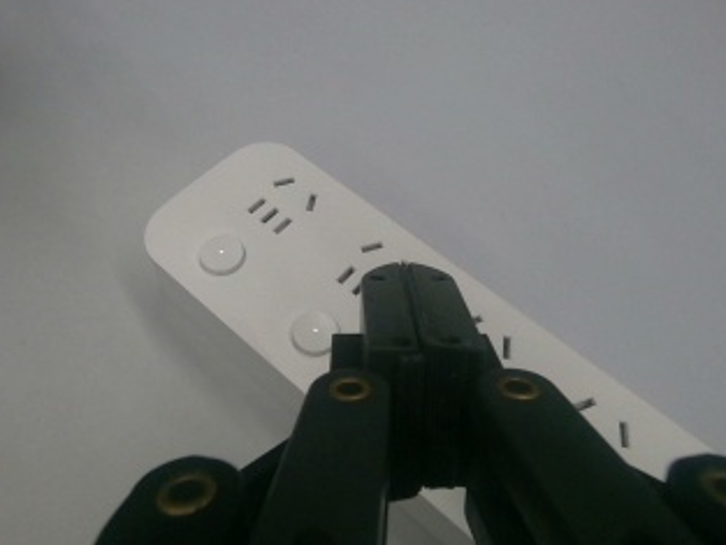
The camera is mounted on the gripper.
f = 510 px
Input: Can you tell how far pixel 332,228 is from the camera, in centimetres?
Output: 18.0cm
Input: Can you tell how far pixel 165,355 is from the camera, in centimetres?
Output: 18.4cm
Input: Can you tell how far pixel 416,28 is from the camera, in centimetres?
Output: 29.3cm
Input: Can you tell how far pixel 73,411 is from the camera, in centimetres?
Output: 17.1cm
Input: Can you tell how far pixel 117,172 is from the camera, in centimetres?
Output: 22.3cm
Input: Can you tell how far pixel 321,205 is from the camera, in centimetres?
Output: 18.5cm
